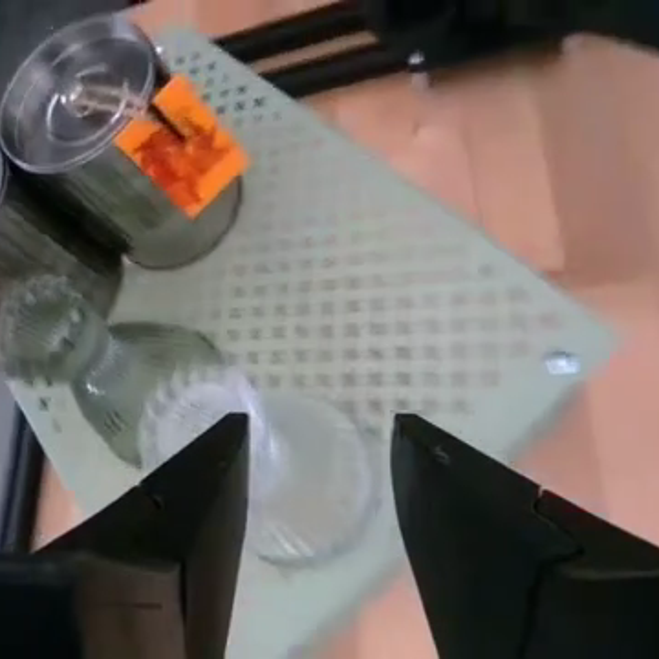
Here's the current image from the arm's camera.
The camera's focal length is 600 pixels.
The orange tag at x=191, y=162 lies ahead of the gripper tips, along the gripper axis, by 15.3cm.
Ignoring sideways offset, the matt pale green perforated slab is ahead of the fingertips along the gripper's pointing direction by 14.7cm.
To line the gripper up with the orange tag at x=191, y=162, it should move 4.0cm left and 4.0cm up.
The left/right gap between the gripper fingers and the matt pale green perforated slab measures 3.7cm right.
